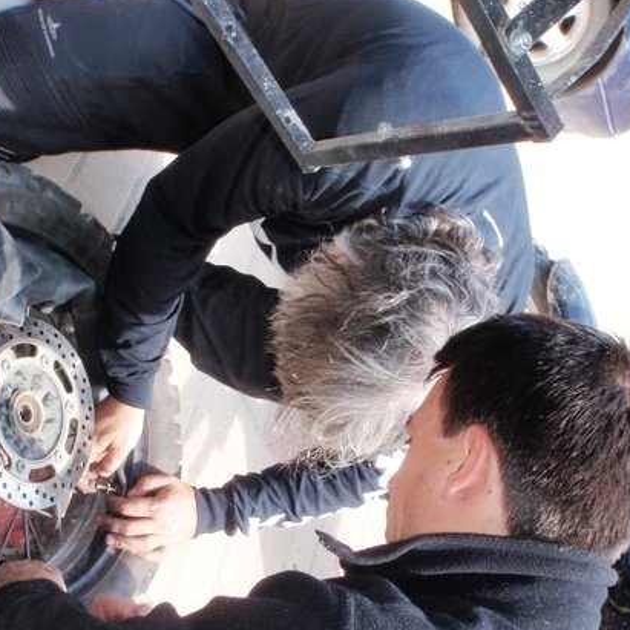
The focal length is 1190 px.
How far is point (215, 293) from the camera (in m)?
1.79
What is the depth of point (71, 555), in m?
1.65
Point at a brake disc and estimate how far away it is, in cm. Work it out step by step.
Pixel: (28, 414)
Opposite edges: (25, 319), (36, 509)
Size in the image = √((36 − 25)² + (509 − 319)²) = 190 px
Physical size ≈ 24.0 cm
Distance from the camera = focal length × physical size ÷ size in the image = 1190 × 24.0 ÷ 190 = 150.3 cm
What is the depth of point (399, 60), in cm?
132.6
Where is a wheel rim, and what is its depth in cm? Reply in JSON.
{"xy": [52, 448], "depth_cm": 152.5}
